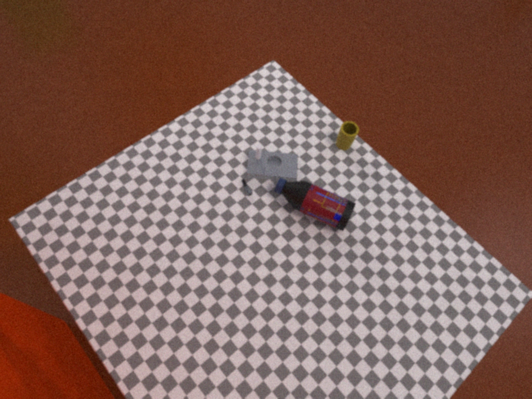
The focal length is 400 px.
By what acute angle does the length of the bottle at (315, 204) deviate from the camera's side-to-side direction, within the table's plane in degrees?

26

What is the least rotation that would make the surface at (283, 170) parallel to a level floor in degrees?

1

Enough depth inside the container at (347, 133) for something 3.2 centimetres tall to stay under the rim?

Yes

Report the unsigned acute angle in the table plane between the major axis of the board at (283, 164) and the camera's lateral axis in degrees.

4

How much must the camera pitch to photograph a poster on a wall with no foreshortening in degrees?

63

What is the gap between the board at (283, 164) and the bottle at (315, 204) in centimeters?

1.5

